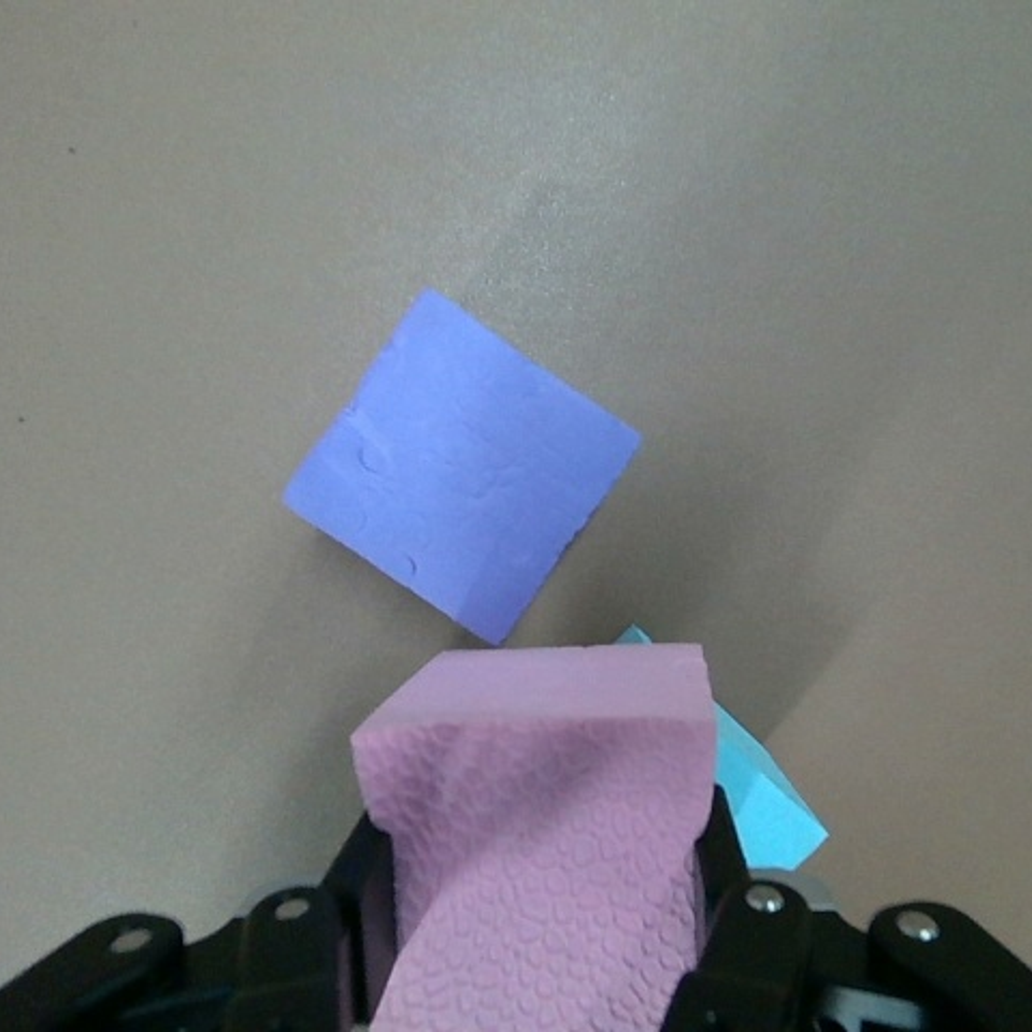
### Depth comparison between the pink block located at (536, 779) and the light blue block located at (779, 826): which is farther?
the light blue block

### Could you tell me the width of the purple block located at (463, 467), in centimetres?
5.8 centimetres

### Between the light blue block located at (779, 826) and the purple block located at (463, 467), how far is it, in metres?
0.116 metres

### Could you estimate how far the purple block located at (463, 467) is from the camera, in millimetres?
187 millimetres

